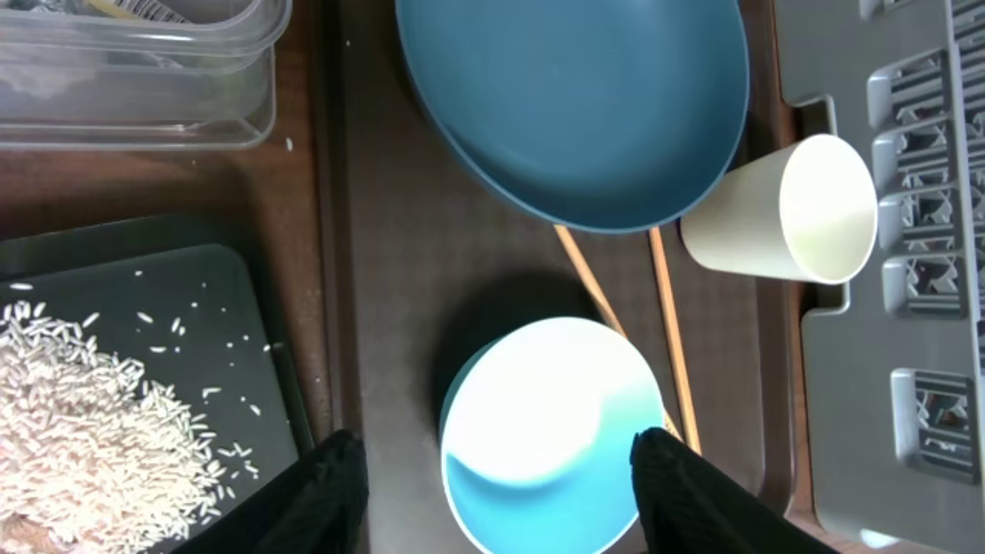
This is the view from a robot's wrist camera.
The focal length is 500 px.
If an object sitting exactly at the photo's centre swapped places with the rice located at (111, 474), which way would the rice located at (111, 474) move, right or left? Right
Would pulling the rice located at (111, 474) to the right bring it closer to the centre of the photo? Yes
